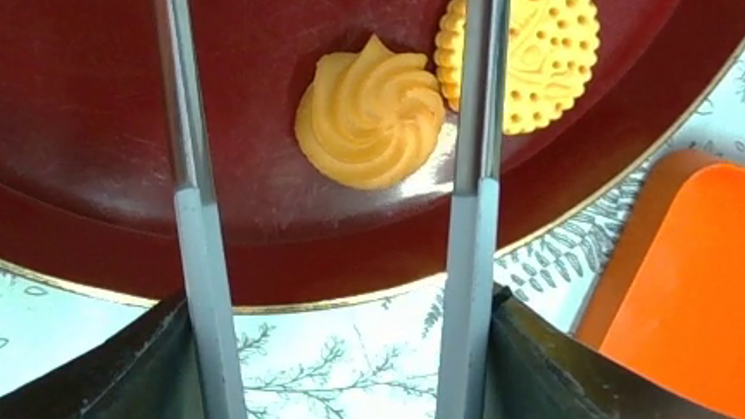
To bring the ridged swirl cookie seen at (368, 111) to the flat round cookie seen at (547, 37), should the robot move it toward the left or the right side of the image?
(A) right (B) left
A
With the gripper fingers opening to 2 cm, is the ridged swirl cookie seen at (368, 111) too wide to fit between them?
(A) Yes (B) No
A
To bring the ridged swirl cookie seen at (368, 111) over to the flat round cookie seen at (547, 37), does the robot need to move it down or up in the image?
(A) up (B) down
A
